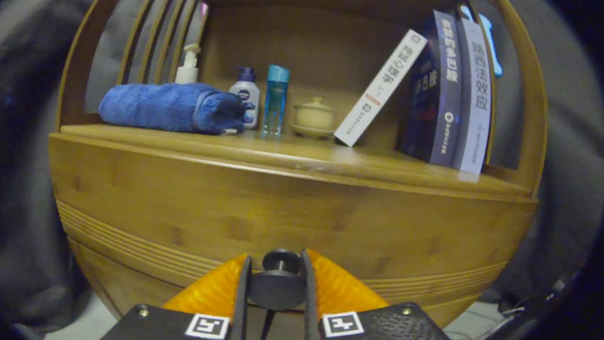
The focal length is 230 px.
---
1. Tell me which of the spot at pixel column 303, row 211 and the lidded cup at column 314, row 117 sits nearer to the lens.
spot at pixel column 303, row 211
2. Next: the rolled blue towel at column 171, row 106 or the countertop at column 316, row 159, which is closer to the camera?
countertop
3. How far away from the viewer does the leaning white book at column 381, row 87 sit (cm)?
29.9
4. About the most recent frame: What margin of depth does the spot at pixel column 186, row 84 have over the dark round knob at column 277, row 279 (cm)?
10.5
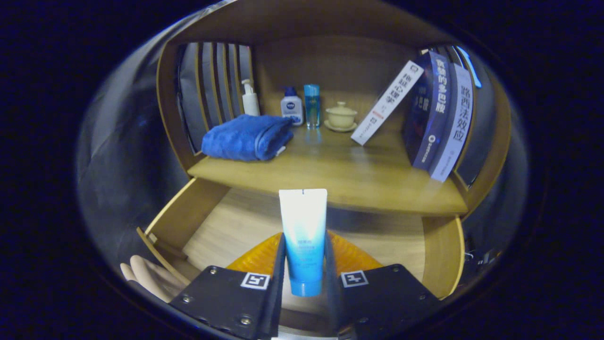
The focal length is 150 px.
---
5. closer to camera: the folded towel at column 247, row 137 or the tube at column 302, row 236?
tube
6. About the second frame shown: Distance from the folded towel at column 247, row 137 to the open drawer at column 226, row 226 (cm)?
20.6
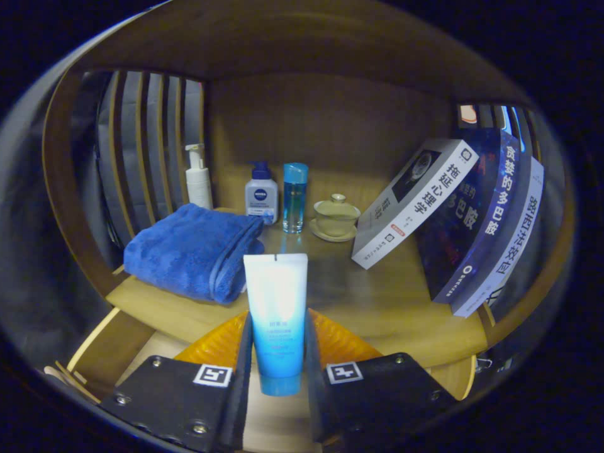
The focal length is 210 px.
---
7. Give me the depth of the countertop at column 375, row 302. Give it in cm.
22.9
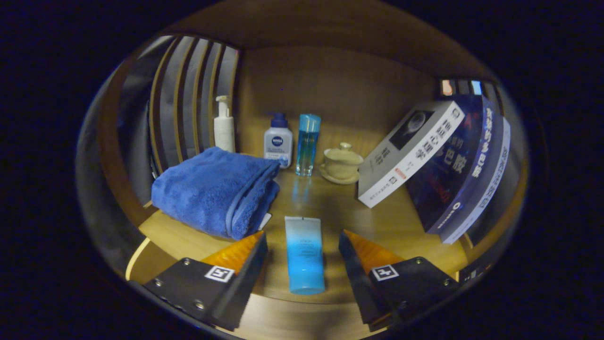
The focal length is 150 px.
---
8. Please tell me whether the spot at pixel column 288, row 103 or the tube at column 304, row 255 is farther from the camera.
spot at pixel column 288, row 103
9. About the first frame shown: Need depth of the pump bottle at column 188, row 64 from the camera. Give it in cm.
36.2
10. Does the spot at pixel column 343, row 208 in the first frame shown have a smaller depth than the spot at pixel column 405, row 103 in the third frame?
yes
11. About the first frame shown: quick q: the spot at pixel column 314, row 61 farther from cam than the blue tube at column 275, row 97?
yes
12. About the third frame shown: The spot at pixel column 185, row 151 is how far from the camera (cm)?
31.0
